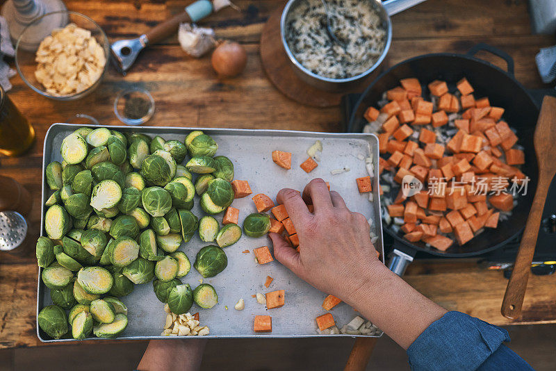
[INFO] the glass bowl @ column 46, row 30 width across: 128mm.
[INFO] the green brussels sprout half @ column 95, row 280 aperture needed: 29mm.
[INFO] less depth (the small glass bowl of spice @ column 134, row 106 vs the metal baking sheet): The metal baking sheet.
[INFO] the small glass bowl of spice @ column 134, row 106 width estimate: 57mm.
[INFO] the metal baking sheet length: 453mm.
